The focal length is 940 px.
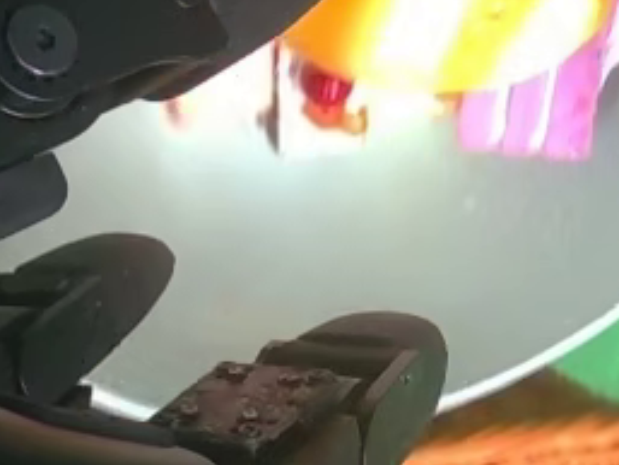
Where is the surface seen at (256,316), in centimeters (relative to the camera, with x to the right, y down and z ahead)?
(-1.5, 2.4, 26.7)

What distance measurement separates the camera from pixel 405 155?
0.292 m

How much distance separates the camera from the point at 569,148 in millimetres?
270

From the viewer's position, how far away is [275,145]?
0.252 meters

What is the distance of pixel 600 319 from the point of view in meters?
0.270

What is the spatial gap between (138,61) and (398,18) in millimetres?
87

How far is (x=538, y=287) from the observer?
0.283m

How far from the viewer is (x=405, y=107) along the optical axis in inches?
11.20

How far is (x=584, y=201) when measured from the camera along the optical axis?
11.27 inches

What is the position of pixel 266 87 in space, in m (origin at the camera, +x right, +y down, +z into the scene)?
(-0.011, -0.037, 0.241)

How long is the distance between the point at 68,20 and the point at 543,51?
11.6 cm

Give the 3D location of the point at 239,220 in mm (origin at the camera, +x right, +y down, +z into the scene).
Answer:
(-21, -3, 274)

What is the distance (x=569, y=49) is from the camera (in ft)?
0.600

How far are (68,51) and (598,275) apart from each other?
22.3 cm

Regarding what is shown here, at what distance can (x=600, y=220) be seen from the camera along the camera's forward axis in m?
0.282

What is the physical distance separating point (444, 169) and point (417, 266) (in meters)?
0.031
